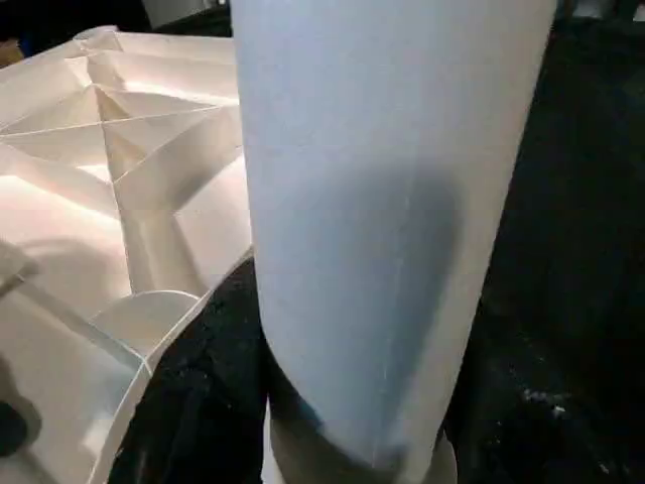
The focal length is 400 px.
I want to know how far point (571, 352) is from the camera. ~19.1 cm
